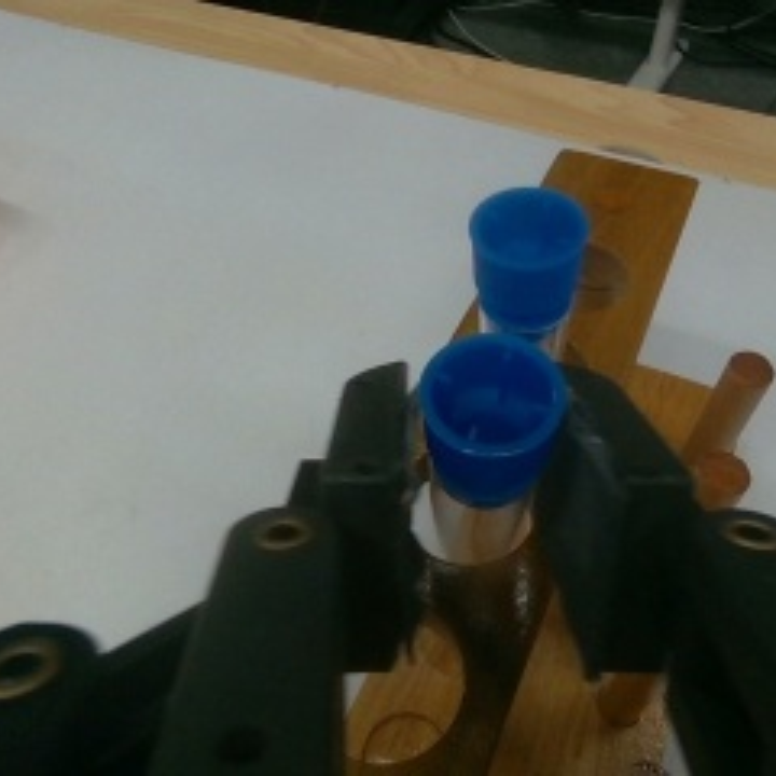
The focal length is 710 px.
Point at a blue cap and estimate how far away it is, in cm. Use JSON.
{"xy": [489, 392], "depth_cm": 8.0}
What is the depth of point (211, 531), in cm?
21.0
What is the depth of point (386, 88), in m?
0.406
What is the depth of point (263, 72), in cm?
38.5
